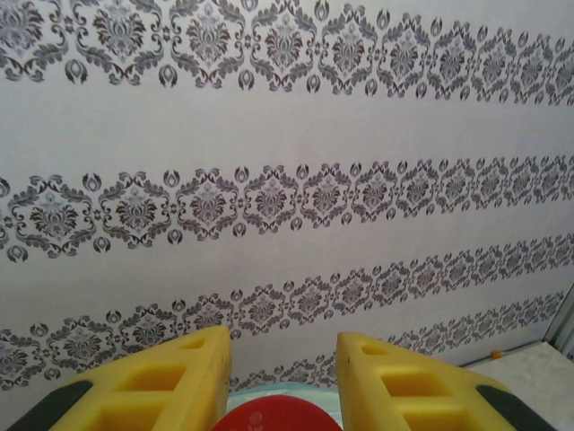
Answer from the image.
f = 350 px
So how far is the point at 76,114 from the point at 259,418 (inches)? 9.8in
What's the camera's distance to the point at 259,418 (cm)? 7.7cm
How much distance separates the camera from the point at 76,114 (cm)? 24.6cm
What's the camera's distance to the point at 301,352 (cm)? 45.3cm
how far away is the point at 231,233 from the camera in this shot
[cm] 33.7cm
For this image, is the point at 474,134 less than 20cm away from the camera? no
